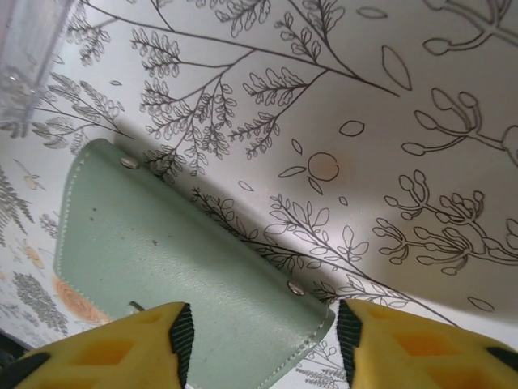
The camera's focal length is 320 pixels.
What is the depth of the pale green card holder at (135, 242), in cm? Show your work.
Physical size ≈ 10.4 cm
Edges: (64, 198), (289, 369)
Size in the image = √((289 − 64)² + (369 − 198)²) = 283 px
Distance = focal length × physical size ÷ size in the image = 320 × 10.4 ÷ 283 = 11.8 cm
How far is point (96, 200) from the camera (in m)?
0.113
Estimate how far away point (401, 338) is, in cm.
7.0
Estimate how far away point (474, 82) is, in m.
0.067
